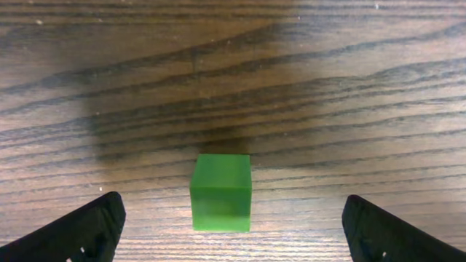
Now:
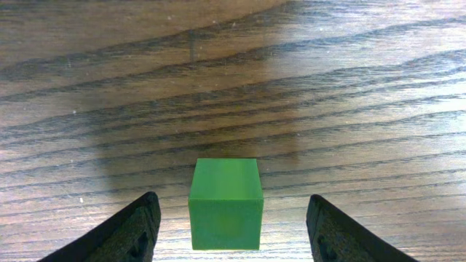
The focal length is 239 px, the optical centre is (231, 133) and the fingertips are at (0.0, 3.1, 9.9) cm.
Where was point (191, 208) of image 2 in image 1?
[192, 194]
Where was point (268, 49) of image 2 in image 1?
[257, 62]
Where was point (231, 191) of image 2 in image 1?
[226, 181]
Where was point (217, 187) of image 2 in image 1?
[213, 177]
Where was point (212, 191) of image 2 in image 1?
[209, 180]
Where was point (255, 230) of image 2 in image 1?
[245, 213]
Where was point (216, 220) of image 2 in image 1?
[212, 205]
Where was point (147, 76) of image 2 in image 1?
[157, 84]
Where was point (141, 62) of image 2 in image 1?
[153, 73]
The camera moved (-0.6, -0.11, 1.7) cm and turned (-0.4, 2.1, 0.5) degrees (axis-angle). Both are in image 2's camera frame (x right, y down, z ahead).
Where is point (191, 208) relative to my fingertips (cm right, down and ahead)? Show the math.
In image 1: (192, 194)
Lens distortion: small
Without the rotation = (192, 194) rotated by (0.4, -2.1, -0.5) degrees = (184, 193)
Parallax in y = 193 − 208 = -15 px
Pixels from centre = 193 − 133 = 60 px
Depth = (focal length × move down − pixels from centre × move ahead) / parallax = (239 × (-0.11) − 60 × 1.7) / (-15) = (-26.29 − 102) / (-15) = -128.29 / (-15) = 8.6 cm
Right of the camera = (x − centre x) × depth / focal length = (191 − 231) × 8.6 / 239 = -1.4 cm
Down from the camera = (y − centre y) × depth / focal length = (208 − 133) × 8.6 / 239 = 2.7 cm
From the fingertips = (right, down, depth) − fingertips = (-1.4, 2.7, 8.6) − (0.0, 3.1, 9.9) = (-1.4, -0.4, -1.3) cm
Between the fingers? yes
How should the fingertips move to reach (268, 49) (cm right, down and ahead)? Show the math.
In image 1: (257, 62)
Lens distortion: small
Without the rotation = (257, 62) rotated by (0.4, -2.1, -0.5) degrees = (248, 60)
Parallax in x = 248 − 268 = -20 px
Pixels from centre = 248 − 231 = 17 px
Depth = (focal length × move right − pixels from centre × move ahead) / parallax = (239 × (-0.6) − 17 × 1.7) / (-20) = (-143.4 − 28.9) / (-20) = -172.3 / (-20) = 8.6 cm
Right of the camera = (x − centre x) × depth / focal length = (268 − 231) × 8.6 / 239 = 1.3 cm
Down from the camera = (y − centre y) × depth / focal length = (49 − 133) × 8.6 / 239 = -3.0 cm
From the fingertips = (right, down, depth) − fingertips = (1.3, -3.0, 8.6) − (0.0, 3.1, 9.9) = (1.3, -6.1, -1.3) cm
Between the fingers? no
